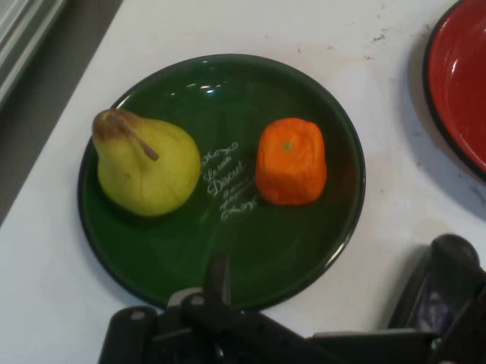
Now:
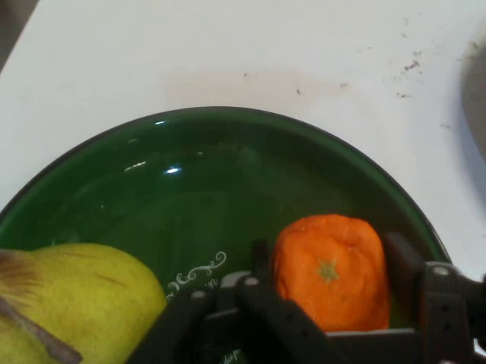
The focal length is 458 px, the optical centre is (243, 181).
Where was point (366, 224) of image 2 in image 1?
[314, 125]
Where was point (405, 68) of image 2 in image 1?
[374, 39]
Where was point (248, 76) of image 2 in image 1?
[267, 37]
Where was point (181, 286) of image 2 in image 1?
[209, 158]
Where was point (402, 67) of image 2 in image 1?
[372, 39]
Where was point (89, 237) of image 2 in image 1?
hidden
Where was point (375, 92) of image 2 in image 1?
[350, 54]
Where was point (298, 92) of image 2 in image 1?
[298, 50]
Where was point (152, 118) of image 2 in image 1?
[201, 58]
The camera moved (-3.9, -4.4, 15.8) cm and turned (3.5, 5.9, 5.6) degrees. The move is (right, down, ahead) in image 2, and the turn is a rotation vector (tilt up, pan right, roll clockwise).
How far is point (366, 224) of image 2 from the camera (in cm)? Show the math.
In image 1: (314, 125)
Lens distortion: small
With the camera's turn undone = (314, 125) rotated by (-3.5, -5.9, -5.6) degrees = (262, 149)
Parallax in x = 262 - 366 = -104 px
Pixels from centre = 262 - 243 = 19 px
Depth = (focal length · move right - pixels from centre · move ahead) / parallax = (458 · (-3.9) - 19 · 15.8) / (-104) = (-1786.2 - 300.2) / (-104) = -2086.4 / (-104) = 20.1 cm
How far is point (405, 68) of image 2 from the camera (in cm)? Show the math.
In image 1: (374, 39)
Lens distortion: small
With the camera's turn undone = (374, 39) rotated by (-3.5, -5.9, -5.6) degrees = (310, 63)
Parallax in x = 310 - 405 = -95 px
Pixels from centre = 310 - 243 = 67 px
Depth = (focal length · move right - pixels from centre · move ahead) / parallax = (458 · (-3.9) - 67 · 15.8) / (-95) = (-1786.2 - 1058.6) / (-95) = -2844.8 / (-95) = 29.9 cm
